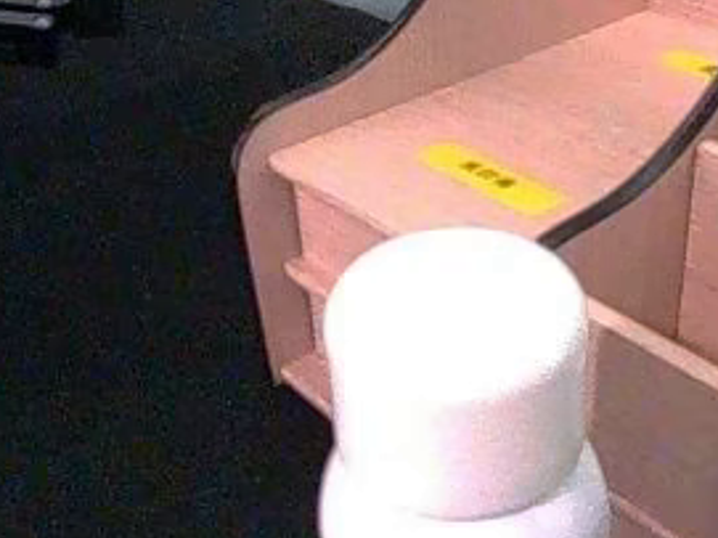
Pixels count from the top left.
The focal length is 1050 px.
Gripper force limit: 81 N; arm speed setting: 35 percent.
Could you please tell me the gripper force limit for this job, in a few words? 81 N
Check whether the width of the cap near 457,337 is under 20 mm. No
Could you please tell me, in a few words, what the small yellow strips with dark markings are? Yellow labels
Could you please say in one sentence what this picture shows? A white, rounded cylindrical object stands in the foreground in front of a light wooden structure with yellow labels, with a dark surface to the left.
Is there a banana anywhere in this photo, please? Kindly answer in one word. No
